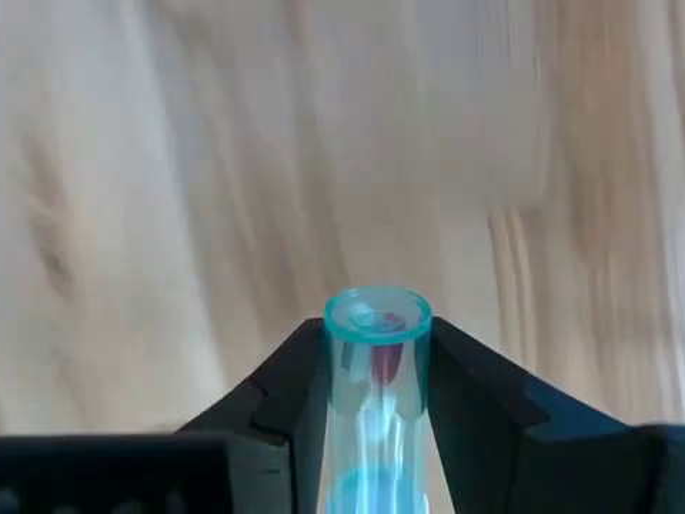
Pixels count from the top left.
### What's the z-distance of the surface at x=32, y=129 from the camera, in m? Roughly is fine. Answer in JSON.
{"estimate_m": 0.16}

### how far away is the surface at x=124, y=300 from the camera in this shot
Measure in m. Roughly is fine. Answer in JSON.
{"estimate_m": 0.17}

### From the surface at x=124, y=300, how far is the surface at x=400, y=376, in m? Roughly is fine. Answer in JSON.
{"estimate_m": 0.12}

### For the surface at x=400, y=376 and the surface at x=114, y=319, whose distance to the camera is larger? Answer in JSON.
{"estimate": "surface at x=114, y=319"}

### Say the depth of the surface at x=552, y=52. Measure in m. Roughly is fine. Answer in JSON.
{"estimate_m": 0.16}

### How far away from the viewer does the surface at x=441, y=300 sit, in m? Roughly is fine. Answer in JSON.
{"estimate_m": 0.17}

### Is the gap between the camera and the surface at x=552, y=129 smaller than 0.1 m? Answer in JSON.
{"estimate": false}

